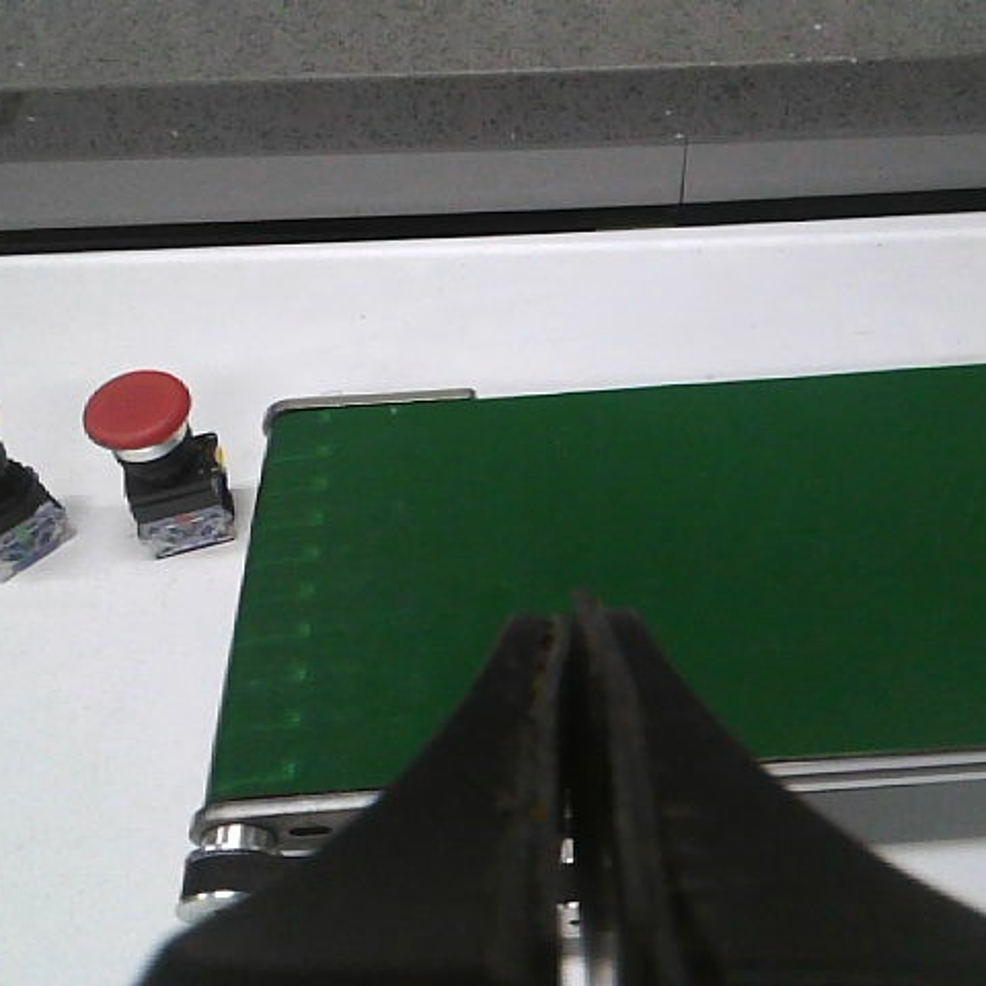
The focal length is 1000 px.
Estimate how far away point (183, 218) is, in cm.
54.9
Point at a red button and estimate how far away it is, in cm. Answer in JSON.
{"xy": [136, 409], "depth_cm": 37.5}
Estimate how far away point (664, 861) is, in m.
0.068
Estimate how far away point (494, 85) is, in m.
0.483
